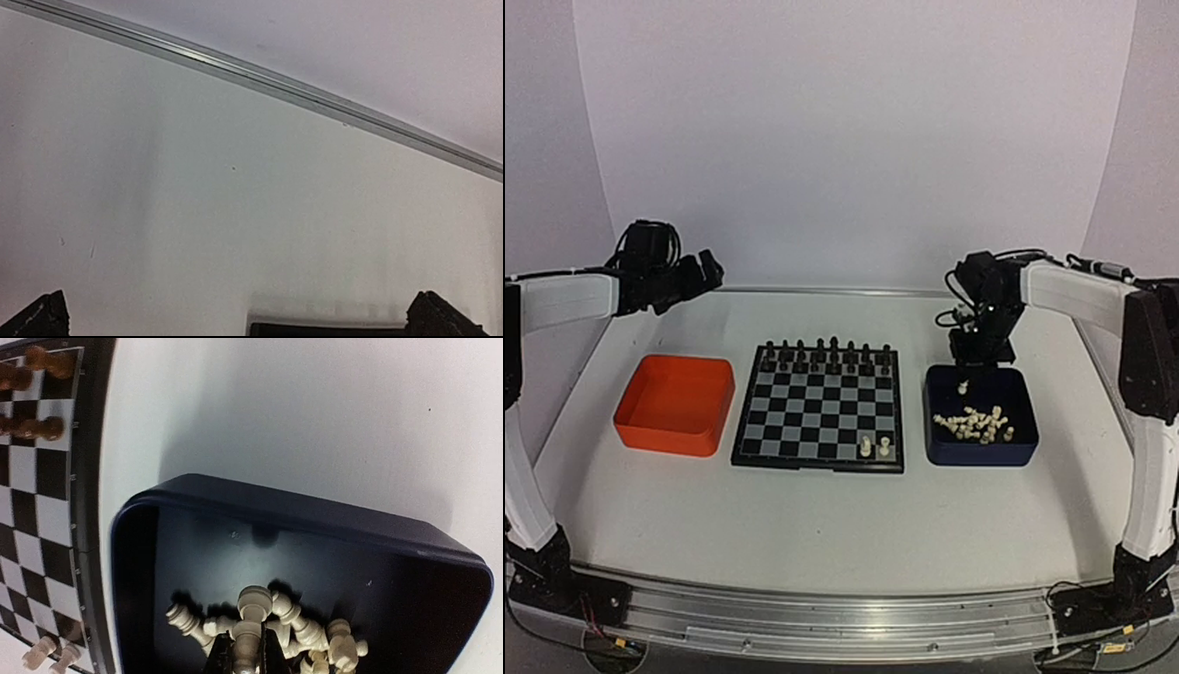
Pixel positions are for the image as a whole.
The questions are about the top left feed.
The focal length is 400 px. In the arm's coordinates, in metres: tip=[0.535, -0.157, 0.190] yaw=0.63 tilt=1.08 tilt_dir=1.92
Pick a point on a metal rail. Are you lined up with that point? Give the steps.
Metal rail: at (227, 68)
Where the gripper would land if lowered vertically: (112, 331)
Gap right in the image ~ 0.077 m
Gap up in the image ~ 0.242 m
Image right, in the arm's axes = (cos(yaw), sin(yaw)) = (cos(0.63), sin(0.63)) = (0.808, 0.589)
Image up, in the arm's axes = (-sin(yaw), cos(yaw)) = (-0.589, 0.808)
Move = gap right * image right + gap up * image up = 0.077 * (0.808, 0.589) + 0.242 * (-0.589, 0.808) = (-0.080, 0.241) m
Goal = tip + move = (0.535, -0.157) + (-0.080, 0.241) = (0.455, 0.084) m
Length of the move = sqrt((-0.080)**2 + 0.241**2) = 0.254 m
Lined up (within 0.02 m)? 0.254 >= 0.02, so no
